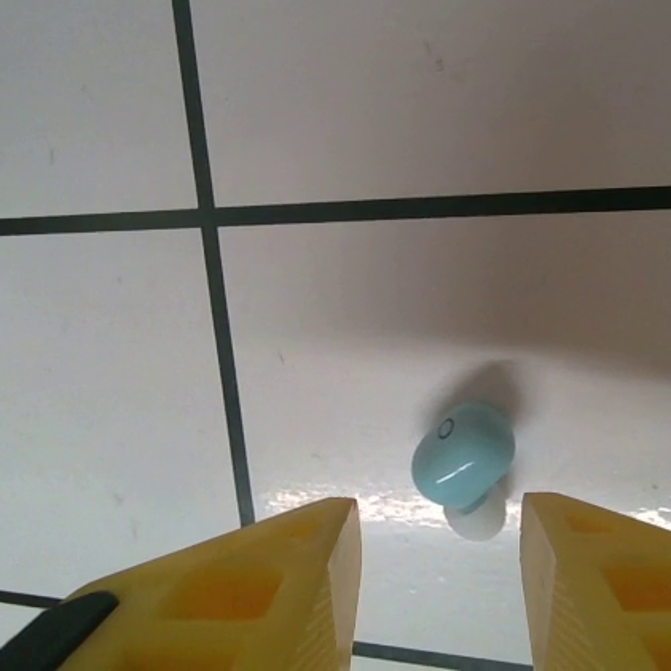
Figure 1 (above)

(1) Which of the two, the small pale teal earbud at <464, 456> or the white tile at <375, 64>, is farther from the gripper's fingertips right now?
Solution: The white tile.
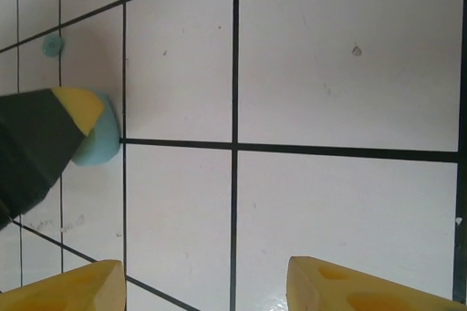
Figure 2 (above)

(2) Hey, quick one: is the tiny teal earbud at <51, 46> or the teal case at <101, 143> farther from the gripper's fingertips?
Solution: The tiny teal earbud.
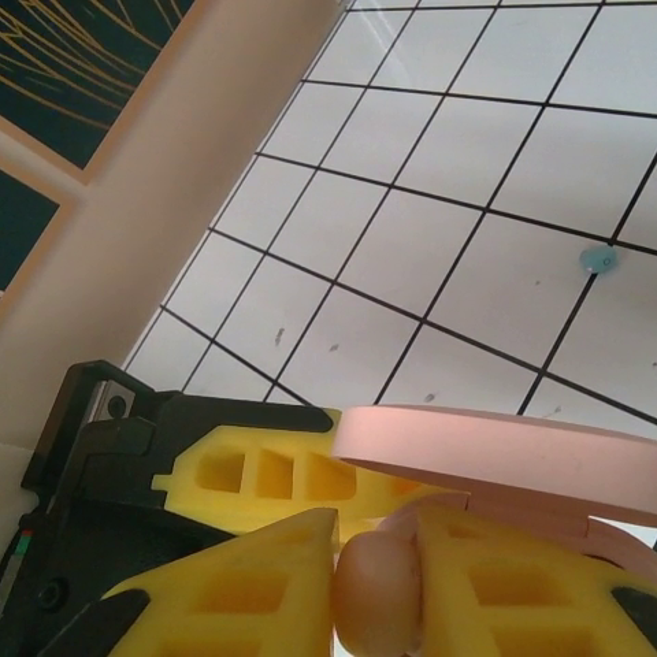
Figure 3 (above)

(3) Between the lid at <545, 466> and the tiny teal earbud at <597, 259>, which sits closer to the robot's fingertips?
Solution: The lid.
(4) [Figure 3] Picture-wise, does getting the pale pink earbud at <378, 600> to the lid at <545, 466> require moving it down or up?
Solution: Up.
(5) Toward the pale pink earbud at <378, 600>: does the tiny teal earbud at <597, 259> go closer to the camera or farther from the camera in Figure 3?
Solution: Closer.
